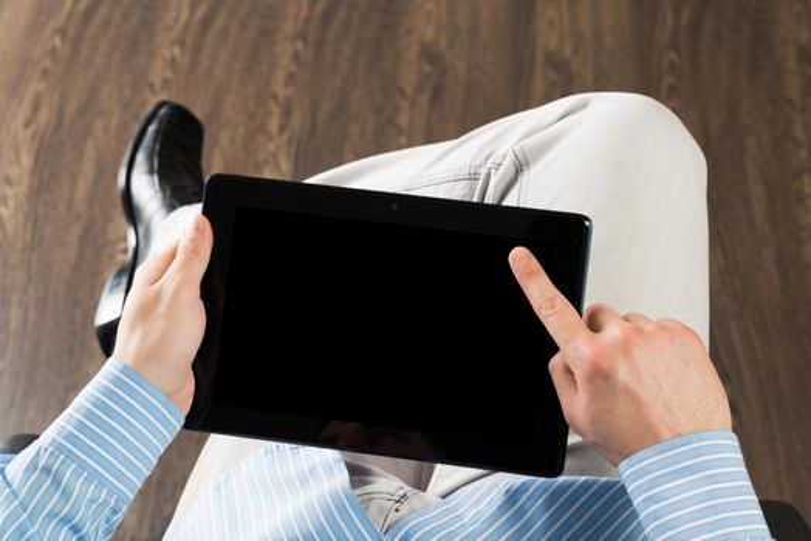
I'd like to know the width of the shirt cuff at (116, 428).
Around 70 mm across.
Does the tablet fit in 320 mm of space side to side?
yep
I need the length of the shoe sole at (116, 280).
around 249 mm
